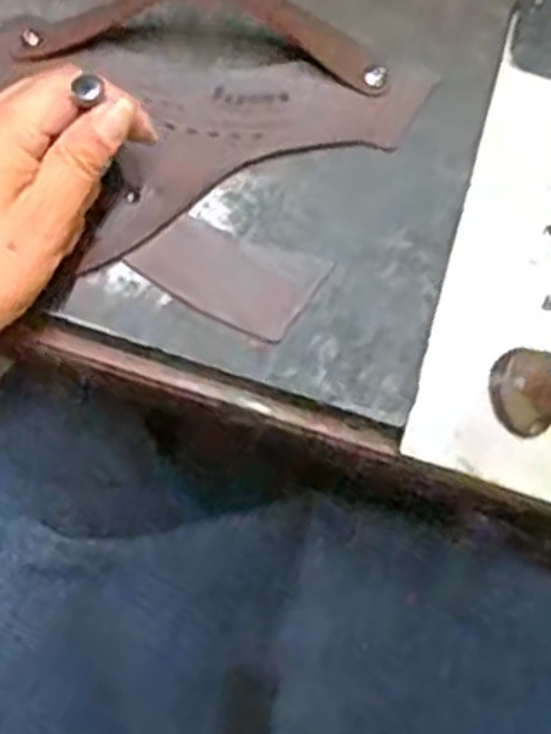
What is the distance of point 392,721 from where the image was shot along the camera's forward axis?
1.687 ft

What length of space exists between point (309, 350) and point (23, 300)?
0.13 metres

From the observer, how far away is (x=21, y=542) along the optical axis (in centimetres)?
44.3

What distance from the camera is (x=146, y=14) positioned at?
18.71 inches

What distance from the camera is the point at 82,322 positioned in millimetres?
446

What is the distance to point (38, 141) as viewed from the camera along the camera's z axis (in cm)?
39.0

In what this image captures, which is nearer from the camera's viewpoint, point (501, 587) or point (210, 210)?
point (210, 210)

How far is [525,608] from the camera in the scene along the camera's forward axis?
0.50m

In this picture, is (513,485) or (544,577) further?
(544,577)

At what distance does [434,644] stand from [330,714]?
62 millimetres

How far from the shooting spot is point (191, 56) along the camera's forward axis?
1.559 ft

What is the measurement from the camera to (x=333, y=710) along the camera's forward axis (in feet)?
1.73

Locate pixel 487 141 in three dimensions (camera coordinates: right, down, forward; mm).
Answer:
(101, -108, 484)

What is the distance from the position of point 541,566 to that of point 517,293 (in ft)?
0.44

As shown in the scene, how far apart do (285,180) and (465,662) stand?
0.794 feet

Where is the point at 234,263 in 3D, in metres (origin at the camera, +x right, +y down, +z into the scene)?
(-0.018, -0.047, 0.458)

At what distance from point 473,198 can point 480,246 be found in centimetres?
2.5

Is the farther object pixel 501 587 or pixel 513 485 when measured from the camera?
pixel 501 587

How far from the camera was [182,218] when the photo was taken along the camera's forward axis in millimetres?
458

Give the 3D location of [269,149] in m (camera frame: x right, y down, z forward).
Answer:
(-0.003, -0.102, 0.471)

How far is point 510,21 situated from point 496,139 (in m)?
0.07
